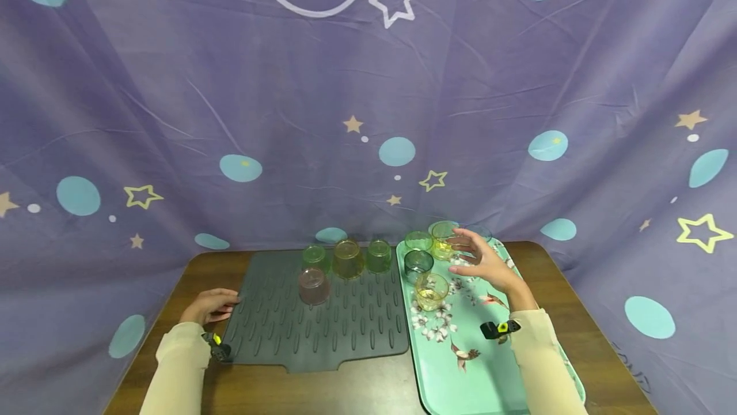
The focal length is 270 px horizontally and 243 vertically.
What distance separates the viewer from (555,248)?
758mm

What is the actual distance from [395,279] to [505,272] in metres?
0.290

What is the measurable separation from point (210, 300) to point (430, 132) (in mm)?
585

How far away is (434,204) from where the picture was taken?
675 mm

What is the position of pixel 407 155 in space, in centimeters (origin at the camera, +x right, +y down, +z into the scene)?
(6.3, -11.6, 54.7)

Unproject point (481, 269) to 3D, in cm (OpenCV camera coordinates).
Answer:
(19.5, 12.7, 50.8)

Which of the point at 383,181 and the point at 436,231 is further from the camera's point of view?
the point at 436,231

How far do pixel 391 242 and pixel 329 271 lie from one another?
0.641ft

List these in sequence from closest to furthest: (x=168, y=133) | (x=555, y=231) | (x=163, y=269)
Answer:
1. (x=168, y=133)
2. (x=163, y=269)
3. (x=555, y=231)

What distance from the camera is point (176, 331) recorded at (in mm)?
456

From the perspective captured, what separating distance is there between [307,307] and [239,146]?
1.378 feet

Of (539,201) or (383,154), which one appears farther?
(539,201)

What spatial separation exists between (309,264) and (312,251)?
3.6cm

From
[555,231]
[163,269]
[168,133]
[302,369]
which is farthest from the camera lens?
[555,231]

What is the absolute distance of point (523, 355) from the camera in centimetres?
42.9

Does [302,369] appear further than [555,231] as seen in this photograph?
No

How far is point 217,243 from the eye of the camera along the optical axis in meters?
0.735

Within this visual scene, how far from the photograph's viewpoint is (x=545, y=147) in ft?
1.881

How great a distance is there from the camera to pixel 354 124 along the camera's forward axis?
1.652 ft

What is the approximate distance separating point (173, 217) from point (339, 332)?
476mm

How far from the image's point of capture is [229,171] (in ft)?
1.696

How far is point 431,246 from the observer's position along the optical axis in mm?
730

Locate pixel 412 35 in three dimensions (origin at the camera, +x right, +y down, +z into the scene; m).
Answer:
(0.053, -0.277, 0.399)
